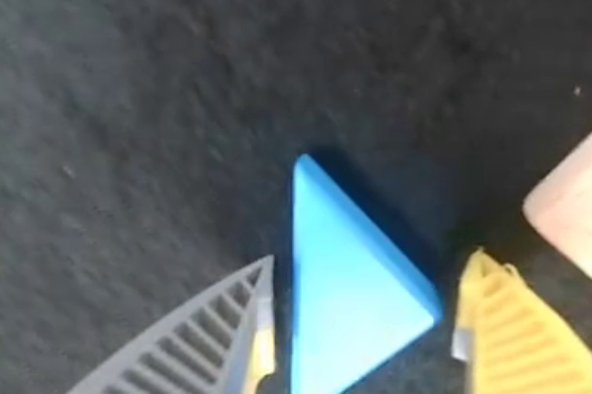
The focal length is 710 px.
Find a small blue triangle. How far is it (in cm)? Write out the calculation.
Location: (357, 291)
Edge pixels: (293, 288), (436, 290)
Apparent size = sqrt((436 - 293)**2 + (290 - 288)**2) = 143 px
True size ~ 2.1 cm
Distance from the camera = focal length * true size / apparent size = 710 * 2.1 / 143 = 10.4 cm
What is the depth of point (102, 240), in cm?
11.6
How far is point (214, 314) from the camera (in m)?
0.104
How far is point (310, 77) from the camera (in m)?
0.102
